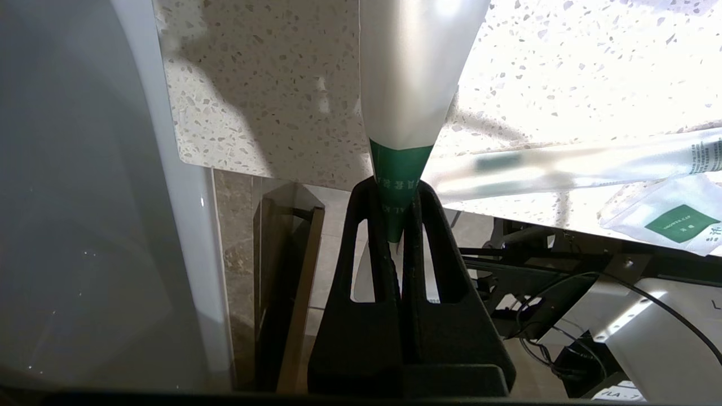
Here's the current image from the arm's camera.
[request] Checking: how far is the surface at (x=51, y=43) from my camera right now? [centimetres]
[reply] about 75 centimetres
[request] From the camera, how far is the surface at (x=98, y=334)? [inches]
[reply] about 42 inches
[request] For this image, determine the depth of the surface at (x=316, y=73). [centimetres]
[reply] about 20 centimetres
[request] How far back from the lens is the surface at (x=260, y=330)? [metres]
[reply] about 0.95 metres
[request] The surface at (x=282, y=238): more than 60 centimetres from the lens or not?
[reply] yes
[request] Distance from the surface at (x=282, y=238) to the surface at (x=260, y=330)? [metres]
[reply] about 0.26 metres
